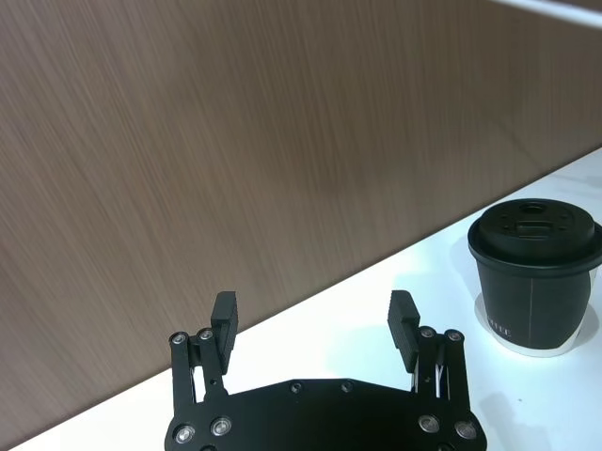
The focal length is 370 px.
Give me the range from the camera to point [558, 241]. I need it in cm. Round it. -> about 24 cm
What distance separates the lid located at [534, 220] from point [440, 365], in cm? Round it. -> about 18 cm
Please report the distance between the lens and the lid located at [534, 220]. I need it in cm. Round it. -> about 27 cm
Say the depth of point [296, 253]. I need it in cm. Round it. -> about 42 cm
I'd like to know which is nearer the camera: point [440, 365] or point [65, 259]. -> point [440, 365]
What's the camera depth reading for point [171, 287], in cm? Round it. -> about 37 cm
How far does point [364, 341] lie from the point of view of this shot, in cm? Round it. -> about 36 cm
